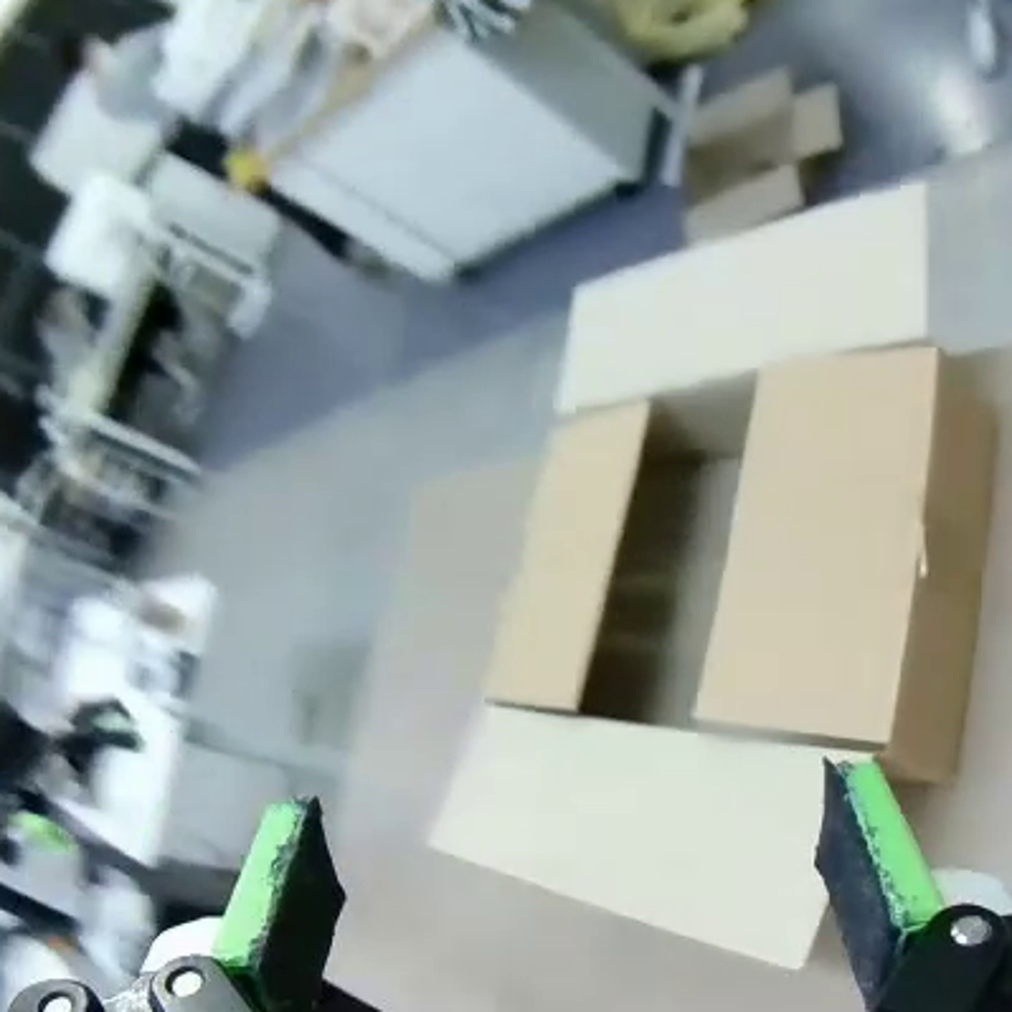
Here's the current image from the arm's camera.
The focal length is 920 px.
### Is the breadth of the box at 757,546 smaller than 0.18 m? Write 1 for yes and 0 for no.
0

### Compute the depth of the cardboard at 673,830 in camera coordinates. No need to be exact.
I'd estimate 0.55 m.

